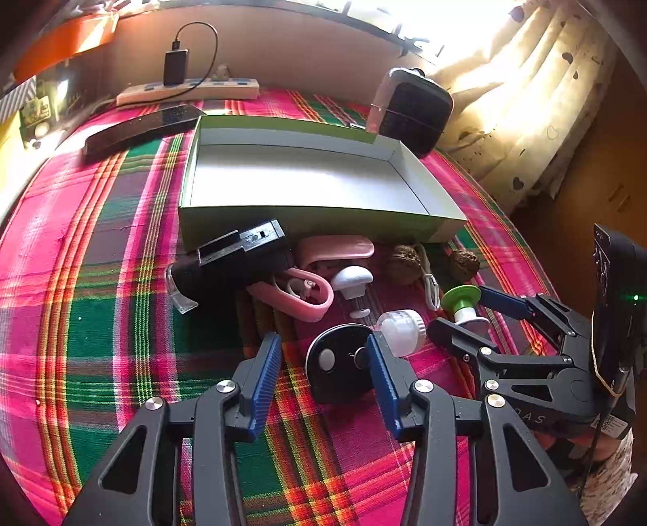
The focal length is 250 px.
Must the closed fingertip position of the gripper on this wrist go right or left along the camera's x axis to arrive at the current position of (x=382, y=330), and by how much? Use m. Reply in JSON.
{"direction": "right", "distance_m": 0.034}

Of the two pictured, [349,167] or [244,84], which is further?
[244,84]

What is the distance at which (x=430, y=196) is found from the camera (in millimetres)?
251

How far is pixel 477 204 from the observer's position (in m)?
0.351

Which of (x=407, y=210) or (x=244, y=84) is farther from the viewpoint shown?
(x=244, y=84)

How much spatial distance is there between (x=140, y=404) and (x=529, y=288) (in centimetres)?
42.6

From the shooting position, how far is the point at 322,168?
0.789 feet

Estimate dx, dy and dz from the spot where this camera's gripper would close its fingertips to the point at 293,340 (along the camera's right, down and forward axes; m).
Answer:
(-0.016, 0.001, 0.003)

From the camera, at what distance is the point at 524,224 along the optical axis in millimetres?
774

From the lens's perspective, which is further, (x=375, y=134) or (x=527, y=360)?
(x=375, y=134)

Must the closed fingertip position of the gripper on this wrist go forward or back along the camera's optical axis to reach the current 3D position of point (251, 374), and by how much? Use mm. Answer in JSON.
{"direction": "back", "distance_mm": 47}

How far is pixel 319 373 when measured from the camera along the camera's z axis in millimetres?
111

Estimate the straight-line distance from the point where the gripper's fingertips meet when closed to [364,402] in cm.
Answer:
4.3

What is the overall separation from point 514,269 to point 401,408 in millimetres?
321

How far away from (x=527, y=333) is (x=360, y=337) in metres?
0.230

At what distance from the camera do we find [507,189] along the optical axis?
707 millimetres

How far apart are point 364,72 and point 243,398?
658 millimetres

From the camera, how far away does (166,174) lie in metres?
0.177

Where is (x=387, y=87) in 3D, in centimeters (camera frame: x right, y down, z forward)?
(8.8, -26.0, 26.5)

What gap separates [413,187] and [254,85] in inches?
12.39

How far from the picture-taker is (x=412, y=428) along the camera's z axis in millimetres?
62

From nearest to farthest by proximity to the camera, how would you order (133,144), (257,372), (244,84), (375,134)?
(257,372), (133,144), (375,134), (244,84)

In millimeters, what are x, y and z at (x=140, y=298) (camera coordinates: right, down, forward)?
(-106, 13, 116)

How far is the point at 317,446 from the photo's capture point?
103 mm

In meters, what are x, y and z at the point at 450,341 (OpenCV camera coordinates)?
(0.084, 0.043, 0.145)

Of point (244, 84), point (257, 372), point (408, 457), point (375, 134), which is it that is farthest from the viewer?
point (244, 84)

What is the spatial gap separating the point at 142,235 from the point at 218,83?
340 mm
